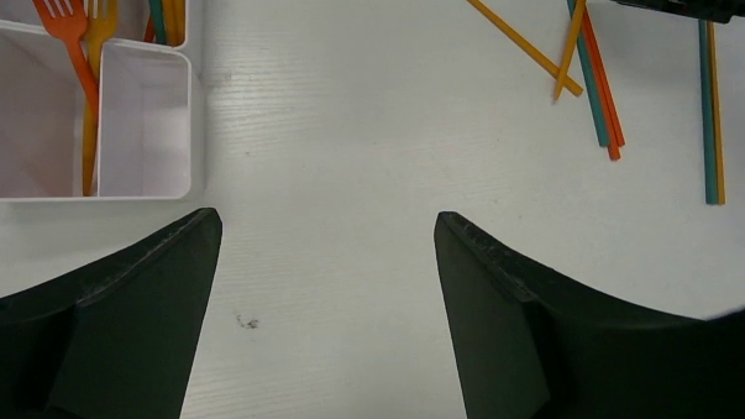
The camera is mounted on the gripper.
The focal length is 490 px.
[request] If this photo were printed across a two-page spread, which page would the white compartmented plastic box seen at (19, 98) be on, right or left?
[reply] left
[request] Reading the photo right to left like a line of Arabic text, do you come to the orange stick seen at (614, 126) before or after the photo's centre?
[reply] before
